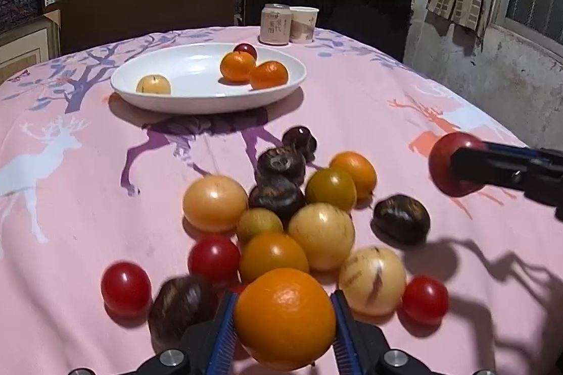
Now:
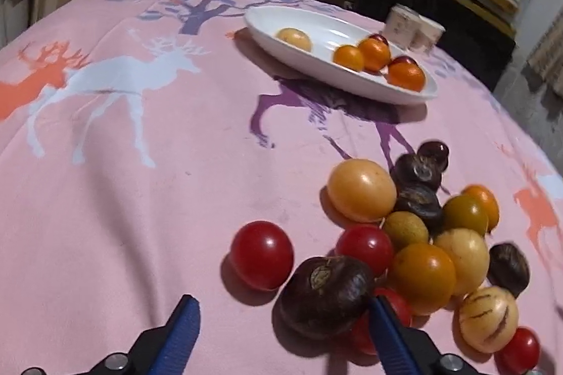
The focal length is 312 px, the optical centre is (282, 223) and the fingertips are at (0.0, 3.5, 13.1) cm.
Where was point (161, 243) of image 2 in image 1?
[62, 299]
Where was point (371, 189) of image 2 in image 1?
[213, 201]
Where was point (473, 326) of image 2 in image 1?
[350, 294]
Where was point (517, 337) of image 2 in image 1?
[412, 289]
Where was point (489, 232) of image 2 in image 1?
[369, 192]
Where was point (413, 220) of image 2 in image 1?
[259, 215]
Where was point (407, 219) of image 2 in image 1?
[252, 216]
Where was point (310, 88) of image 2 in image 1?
[176, 123]
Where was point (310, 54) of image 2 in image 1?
[165, 96]
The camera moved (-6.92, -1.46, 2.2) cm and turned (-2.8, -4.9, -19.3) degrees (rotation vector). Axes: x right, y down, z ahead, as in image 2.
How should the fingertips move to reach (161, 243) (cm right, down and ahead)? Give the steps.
In image 1: (62, 299)
Lens distortion: too large to triangulate
Depth ≈ 13.8 cm
Right of the camera ≈ -5.7 cm
Down from the camera ≈ 0.9 cm
From the fingertips = (right, down, depth) - fingertips = (-5.7, 0.9, 13.8) - (0.0, 3.5, 13.1) = (-5.7, -2.6, 0.7) cm
Between the fingers? no
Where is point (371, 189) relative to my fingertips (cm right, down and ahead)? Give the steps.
In image 1: (213, 201)
Lens distortion: small
Without the rotation = (213, 201) rotated by (2.8, 4.9, 19.3) degrees = (253, 169)
Disparity in x = 253 - 371 = -118 px
Pixels from centre = 253 - 282 = -29 px
Depth = (focal length · move right - pixels from centre · move ahead) / disparity = (312 · (-6.92) - (-29) · 2.2) / (-118) = (-2159.04 - (-63.8)) / (-118) = -2095.24 / (-118) = 17.8 cm
Right of the camera ≈ 5.3 cm
Down from the camera ≈ -2.0 cm
From the fingertips = (right, down, depth) - fingertips = (5.3, -2.0, 17.8) - (0.0, 3.5, 13.1) = (5.3, -5.5, 4.7) cm
Between the fingers? no
